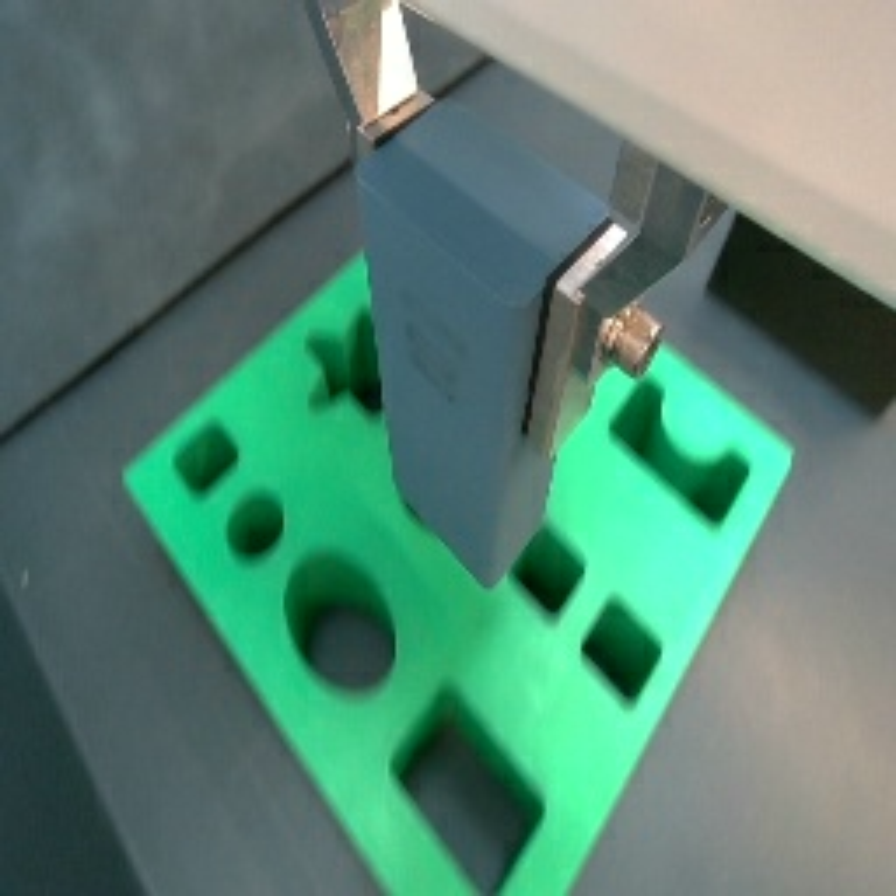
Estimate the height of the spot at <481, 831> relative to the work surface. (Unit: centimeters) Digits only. 0.0
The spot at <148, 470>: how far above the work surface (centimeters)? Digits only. 4.8
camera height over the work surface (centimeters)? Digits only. 26.9
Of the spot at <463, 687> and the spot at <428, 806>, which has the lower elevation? spot at <428, 806>
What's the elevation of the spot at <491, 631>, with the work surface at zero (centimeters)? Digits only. 4.8
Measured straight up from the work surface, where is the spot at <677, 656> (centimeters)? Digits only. 4.8
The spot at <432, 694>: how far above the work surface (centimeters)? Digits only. 4.8
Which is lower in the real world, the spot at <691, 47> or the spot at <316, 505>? spot at <316, 505>
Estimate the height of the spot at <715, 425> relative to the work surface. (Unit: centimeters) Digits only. 4.9
